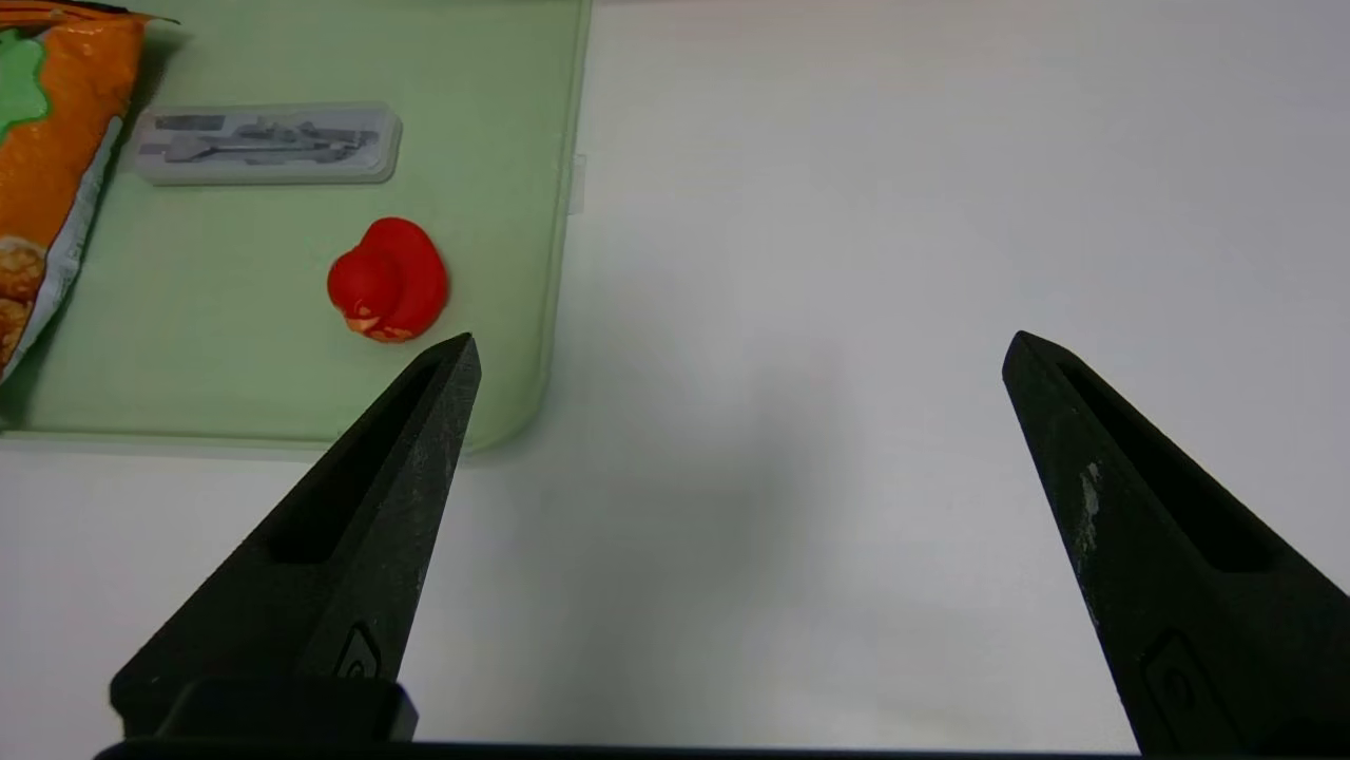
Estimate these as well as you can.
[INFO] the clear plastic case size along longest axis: 12.6 cm.
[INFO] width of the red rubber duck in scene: 4.7 cm.
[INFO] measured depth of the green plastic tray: 30.2 cm.
